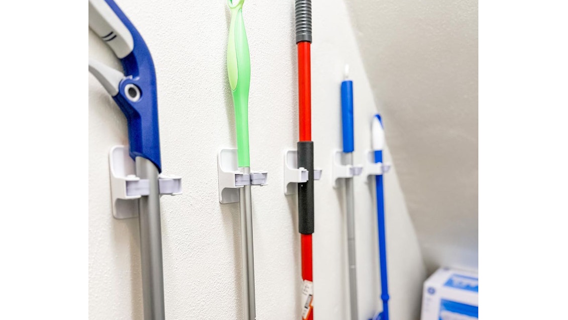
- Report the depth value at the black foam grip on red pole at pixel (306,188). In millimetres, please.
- Approximately 693 millimetres.
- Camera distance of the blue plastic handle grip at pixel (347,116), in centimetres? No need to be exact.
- About 83 centimetres from the camera.
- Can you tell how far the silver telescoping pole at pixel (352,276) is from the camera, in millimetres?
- Maybe 860 millimetres.
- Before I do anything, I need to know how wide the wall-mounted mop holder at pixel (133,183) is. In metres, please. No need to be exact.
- Best guess: 0.07 metres.
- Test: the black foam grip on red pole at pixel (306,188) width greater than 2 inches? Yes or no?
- no
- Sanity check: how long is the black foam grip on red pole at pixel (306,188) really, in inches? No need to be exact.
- 6 inches end to end.
